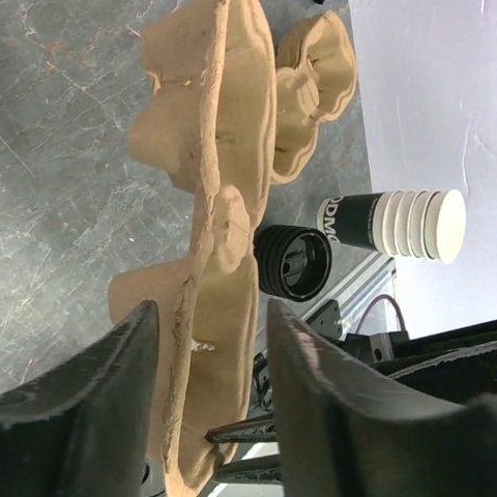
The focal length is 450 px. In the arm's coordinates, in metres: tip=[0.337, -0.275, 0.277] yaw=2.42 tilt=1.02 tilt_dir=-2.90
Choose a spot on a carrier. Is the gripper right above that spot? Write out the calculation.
Carrier: pixel (205, 135)
Going straight down, the gripper lands at: (194, 301)
Gap right in the picture ~ 0.011 m
Gap up in the picture ~ 0.057 m
Picture right, in the arm's axes = (cos(yaw), sin(yaw)) = (cos(2.42), sin(2.42)) = (-0.751, 0.661)
Picture up, in the arm's axes = (-sin(yaw), cos(yaw)) = (-0.661, -0.751)
Move = gap right * picture right + gap up * picture up = 0.011 * (-0.751, 0.661) + 0.057 * (-0.661, -0.751) = (-0.046, -0.036) m
Goal = tip + move = (0.337, -0.275) + (-0.046, -0.036) = (0.291, -0.311) m
Length of the move = sqrt((-0.046)**2 + (-0.036)**2) = 0.058 m
Lined up (within 0.02 m)? 0.058 >= 0.02, so no
